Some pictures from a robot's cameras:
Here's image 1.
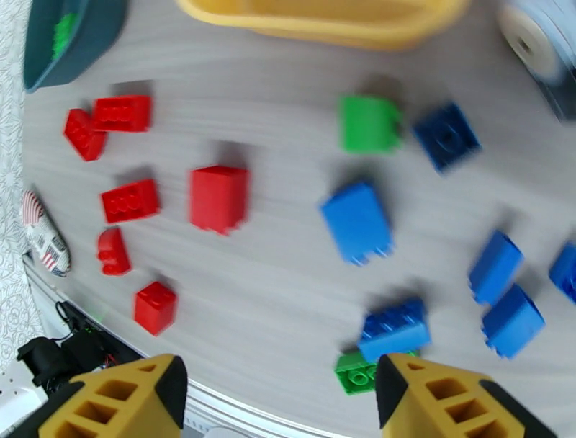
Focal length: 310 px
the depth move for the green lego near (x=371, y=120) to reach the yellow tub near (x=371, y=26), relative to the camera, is closer
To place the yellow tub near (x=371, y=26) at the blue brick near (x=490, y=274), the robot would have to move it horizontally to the right in the image.
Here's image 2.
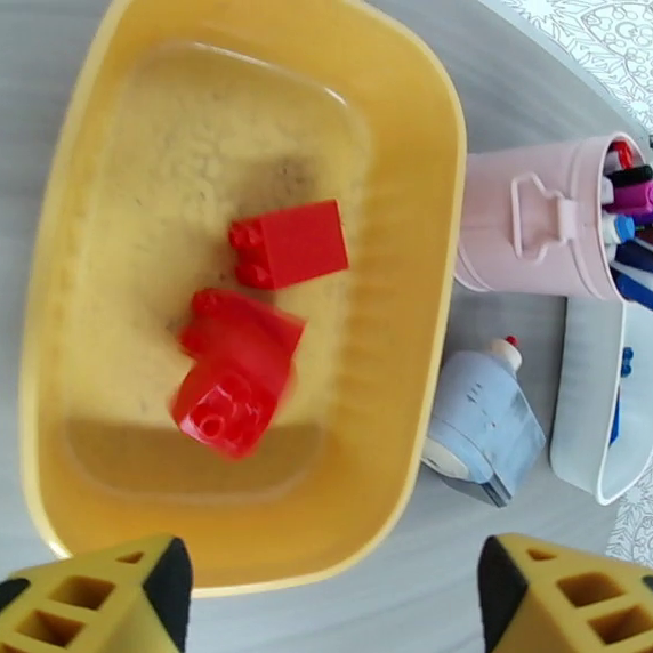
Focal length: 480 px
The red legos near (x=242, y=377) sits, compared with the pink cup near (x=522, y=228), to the left in the photo.
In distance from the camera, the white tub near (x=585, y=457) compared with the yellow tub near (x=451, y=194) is farther.
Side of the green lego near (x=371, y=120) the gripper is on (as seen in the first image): left
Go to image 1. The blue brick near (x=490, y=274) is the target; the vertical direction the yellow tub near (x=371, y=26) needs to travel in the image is down.
